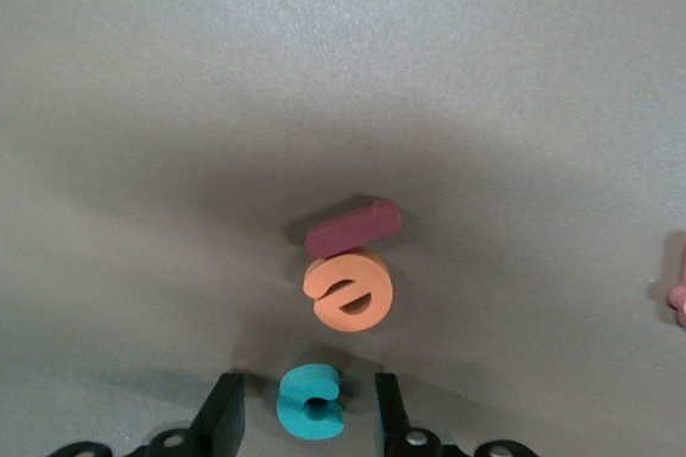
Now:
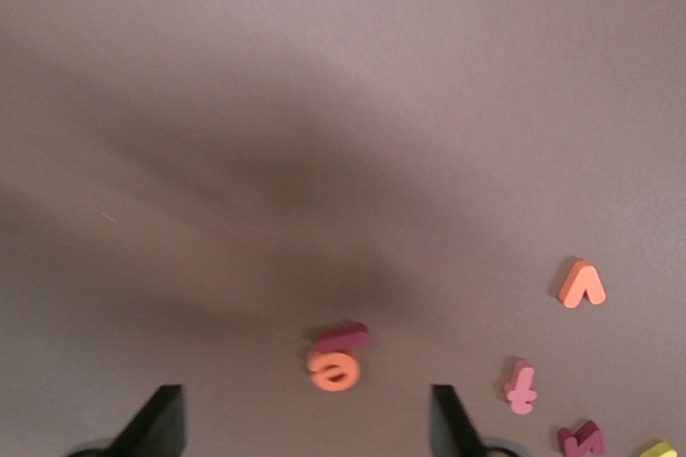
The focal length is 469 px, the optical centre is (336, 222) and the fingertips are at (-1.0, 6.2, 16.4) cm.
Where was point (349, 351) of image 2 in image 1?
[370, 250]
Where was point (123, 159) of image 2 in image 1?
out of view
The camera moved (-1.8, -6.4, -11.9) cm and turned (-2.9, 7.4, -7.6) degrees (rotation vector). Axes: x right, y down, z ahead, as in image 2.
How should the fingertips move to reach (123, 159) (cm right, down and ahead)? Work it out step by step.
In image 1: out of view, so can't triangulate
Depth ≈ 21.1 cm
Right of the camera = (x - centre x) * depth / focal length = (123 - 336) * 21.1 / 469 = -9.6 cm
Down from the camera = (y - centre y) * depth / focal length = (159 - 222) * 21.1 / 469 = -2.8 cm
From the fingertips = (right, down, depth) - fingertips = (-9.6, -2.8, 21.1) - (-1.0, 6.2, 16.4) = (-8.6, -9.0, 4.7) cm
Between the fingers? no
